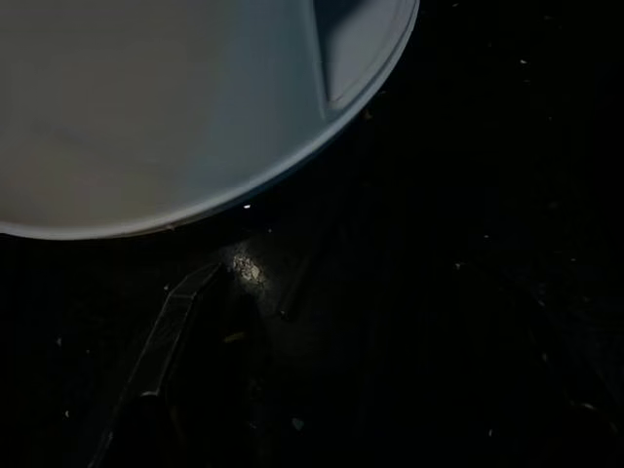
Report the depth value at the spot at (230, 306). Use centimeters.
about 10.7 centimeters

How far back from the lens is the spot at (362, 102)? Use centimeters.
about 10.9 centimeters

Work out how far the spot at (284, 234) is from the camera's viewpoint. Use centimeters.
about 11.7 centimeters

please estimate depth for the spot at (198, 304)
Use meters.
about 0.081 meters

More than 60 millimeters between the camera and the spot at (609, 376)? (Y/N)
Y

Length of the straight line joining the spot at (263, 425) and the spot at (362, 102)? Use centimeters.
about 9.0 centimeters

